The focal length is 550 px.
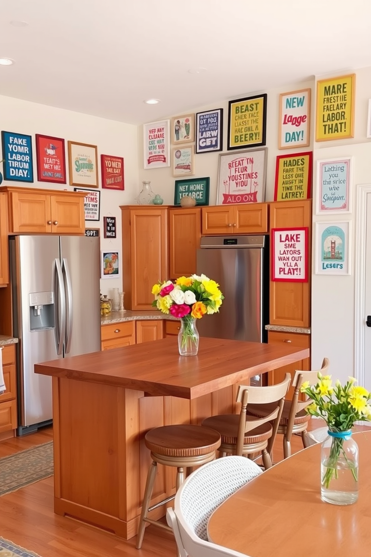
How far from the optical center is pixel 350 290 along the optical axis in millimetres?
4672

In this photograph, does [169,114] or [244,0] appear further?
[169,114]

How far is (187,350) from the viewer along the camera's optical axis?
3.28m

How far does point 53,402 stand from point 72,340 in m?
1.77

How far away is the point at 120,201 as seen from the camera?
6320mm

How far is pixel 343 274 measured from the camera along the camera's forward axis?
4.67 meters

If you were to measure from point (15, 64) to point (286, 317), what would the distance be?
310 centimetres

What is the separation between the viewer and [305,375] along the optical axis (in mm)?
2932

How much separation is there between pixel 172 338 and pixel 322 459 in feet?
7.99

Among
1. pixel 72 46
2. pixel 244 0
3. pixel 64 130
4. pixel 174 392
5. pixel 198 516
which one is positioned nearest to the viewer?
pixel 198 516

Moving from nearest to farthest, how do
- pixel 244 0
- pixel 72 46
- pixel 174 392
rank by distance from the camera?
pixel 174 392, pixel 244 0, pixel 72 46

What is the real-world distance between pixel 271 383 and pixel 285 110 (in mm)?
2565

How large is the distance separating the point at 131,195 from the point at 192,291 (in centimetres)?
349

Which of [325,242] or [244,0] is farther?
[325,242]

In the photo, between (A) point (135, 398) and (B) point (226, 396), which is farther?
(B) point (226, 396)

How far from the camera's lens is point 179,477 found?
2727 mm

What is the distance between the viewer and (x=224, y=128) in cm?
573

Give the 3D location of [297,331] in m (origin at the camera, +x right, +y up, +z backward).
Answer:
(0.99, -0.47, -4.91)

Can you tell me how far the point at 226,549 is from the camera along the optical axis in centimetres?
124

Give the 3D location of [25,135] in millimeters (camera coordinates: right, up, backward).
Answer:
(-1531, 1363, -5277)

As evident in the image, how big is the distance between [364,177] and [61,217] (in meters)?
2.65

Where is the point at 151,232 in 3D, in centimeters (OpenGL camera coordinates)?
(-37, 50, -595)

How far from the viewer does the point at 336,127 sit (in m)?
4.73
